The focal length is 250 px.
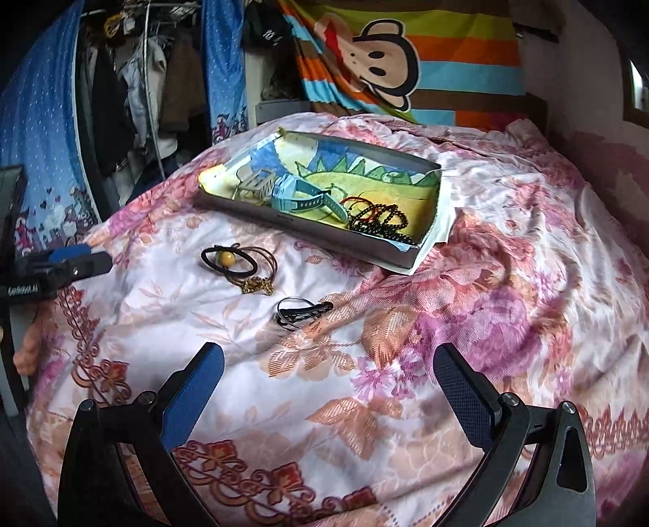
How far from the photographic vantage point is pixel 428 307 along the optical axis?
20.2 cm

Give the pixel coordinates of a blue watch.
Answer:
[302, 195]

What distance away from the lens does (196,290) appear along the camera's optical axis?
25.5 centimetres

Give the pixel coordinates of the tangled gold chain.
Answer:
(257, 286)

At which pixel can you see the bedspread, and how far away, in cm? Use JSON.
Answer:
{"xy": [365, 405], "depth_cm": 16.3}

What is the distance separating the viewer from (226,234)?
12.15 inches

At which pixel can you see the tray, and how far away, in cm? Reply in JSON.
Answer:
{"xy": [308, 229], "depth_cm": 29.9}

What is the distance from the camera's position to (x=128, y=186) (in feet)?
3.37

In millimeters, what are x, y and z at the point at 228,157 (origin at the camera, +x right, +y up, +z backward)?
(-215, 255, -479)

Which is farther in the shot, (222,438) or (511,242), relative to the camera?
(511,242)

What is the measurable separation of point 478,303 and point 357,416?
0.15 meters

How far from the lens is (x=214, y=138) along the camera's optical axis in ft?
3.29

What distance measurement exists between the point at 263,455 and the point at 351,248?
23.3 cm

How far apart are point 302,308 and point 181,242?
20.1 centimetres

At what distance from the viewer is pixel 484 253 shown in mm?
257

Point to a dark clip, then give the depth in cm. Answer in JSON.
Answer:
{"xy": [302, 312], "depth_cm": 24.2}

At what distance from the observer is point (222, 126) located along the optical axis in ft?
3.29

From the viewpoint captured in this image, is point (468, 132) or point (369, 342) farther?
point (468, 132)

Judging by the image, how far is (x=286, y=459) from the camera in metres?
0.13

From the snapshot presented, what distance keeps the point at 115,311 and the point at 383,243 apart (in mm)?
302

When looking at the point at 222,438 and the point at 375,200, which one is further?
the point at 375,200

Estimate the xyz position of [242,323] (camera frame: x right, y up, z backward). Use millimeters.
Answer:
(-77, -46, -218)
